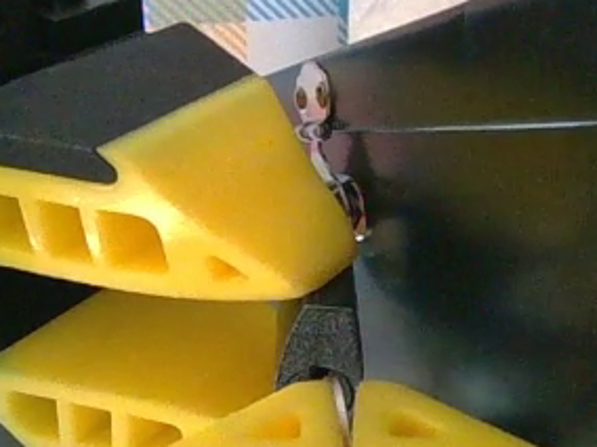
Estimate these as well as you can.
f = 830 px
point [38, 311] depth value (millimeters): 168
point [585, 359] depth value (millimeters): 90
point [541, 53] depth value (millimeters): 81
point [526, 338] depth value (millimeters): 102
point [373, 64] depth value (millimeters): 127
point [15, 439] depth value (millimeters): 163
